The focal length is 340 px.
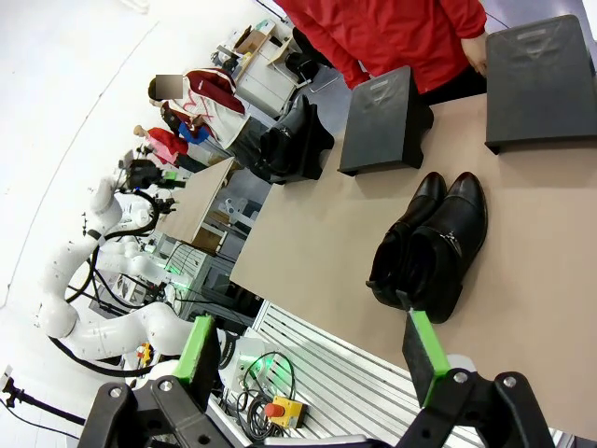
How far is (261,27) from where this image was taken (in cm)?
449.9

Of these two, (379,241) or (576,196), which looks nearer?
(576,196)

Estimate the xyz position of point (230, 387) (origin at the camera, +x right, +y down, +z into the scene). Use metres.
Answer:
(-0.221, 0.507, 0.999)

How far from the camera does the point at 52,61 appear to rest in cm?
353.0

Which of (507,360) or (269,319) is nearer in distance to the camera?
(507,360)

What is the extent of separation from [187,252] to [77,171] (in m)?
2.993

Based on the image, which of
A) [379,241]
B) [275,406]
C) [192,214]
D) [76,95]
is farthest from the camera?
[76,95]

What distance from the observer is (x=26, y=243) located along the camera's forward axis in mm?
3495

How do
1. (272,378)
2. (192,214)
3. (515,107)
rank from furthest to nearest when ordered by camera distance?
(192,214) → (272,378) → (515,107)

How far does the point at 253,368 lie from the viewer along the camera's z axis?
1.000 metres

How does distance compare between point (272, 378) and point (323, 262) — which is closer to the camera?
point (323, 262)

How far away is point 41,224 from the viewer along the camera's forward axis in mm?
3636

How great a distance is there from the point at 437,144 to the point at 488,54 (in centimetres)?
23.3

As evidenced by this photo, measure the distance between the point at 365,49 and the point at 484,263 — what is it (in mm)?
678

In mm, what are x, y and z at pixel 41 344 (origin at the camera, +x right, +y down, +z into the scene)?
(-3146, 1391, 3103)

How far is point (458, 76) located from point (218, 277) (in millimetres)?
1759

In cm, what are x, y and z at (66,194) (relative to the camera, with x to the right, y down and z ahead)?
(-318.6, -49.7, 385.7)

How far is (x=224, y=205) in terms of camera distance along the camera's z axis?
6.717ft

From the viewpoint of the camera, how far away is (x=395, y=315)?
579 millimetres

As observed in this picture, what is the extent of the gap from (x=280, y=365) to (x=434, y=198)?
679 millimetres

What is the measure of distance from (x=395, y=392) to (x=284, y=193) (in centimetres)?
75.0

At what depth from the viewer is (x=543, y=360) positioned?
1.102 ft

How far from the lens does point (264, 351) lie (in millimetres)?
1042
